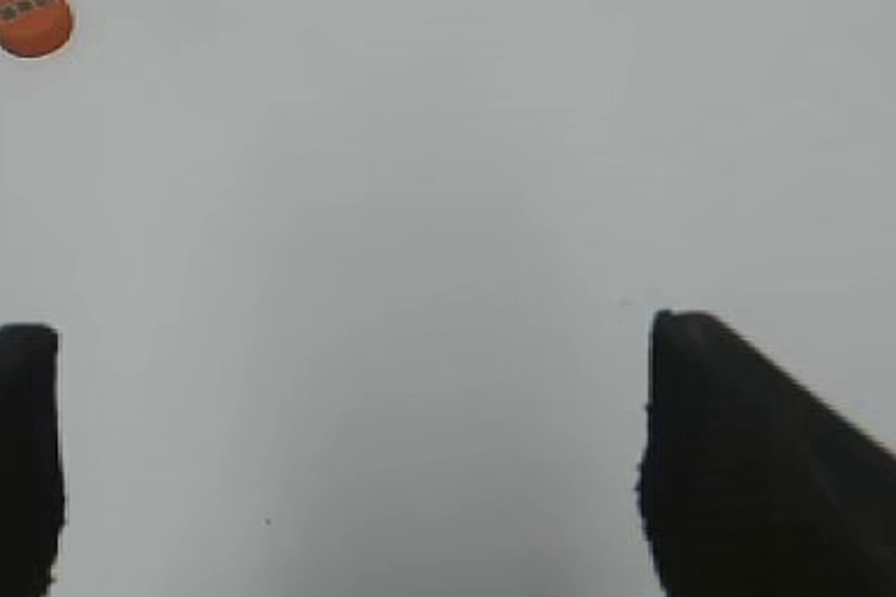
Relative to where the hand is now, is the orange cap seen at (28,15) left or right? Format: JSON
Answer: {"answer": "left"}
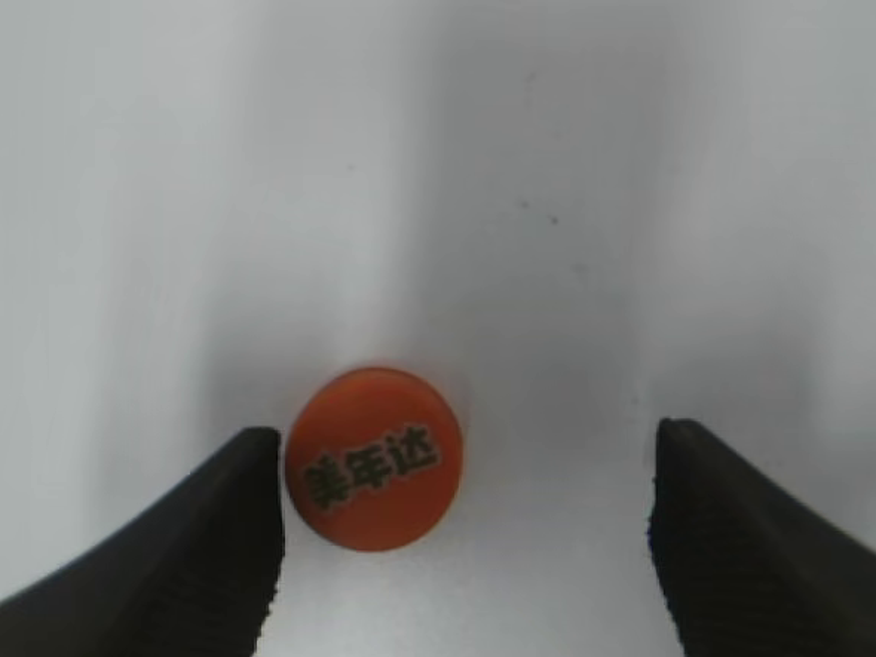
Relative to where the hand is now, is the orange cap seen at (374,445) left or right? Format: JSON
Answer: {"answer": "left"}
